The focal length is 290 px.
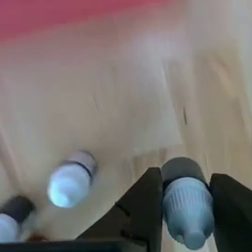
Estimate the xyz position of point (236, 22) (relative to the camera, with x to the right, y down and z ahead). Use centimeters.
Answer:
(6.2, -5.8, 15.8)

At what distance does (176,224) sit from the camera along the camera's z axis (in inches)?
3.33

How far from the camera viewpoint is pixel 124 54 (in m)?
0.163

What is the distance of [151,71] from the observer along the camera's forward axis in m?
0.164

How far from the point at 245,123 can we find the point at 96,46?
9.6 centimetres

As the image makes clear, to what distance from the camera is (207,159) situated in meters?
0.170

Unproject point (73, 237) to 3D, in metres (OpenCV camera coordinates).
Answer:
(-0.030, 0.066, 0.175)

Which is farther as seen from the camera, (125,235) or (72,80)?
(72,80)

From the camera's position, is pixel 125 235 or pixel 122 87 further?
pixel 122 87

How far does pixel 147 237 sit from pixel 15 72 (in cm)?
13.3

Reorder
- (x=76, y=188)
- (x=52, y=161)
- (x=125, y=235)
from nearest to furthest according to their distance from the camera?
(x=125, y=235), (x=76, y=188), (x=52, y=161)

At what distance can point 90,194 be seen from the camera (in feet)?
0.575

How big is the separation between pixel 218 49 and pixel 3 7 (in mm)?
116

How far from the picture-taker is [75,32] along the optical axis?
0.162 m

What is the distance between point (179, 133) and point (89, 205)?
6.8 cm

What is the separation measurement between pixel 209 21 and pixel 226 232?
11.8cm

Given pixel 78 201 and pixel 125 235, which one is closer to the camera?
pixel 125 235

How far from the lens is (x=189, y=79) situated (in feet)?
0.536

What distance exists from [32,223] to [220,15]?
0.526ft

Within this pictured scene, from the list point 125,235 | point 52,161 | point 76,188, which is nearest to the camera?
point 125,235

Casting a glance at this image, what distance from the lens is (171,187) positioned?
0.095 m

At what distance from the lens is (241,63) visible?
0.161 metres

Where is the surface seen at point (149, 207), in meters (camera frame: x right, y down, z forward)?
(0.006, 0.021, 0.073)
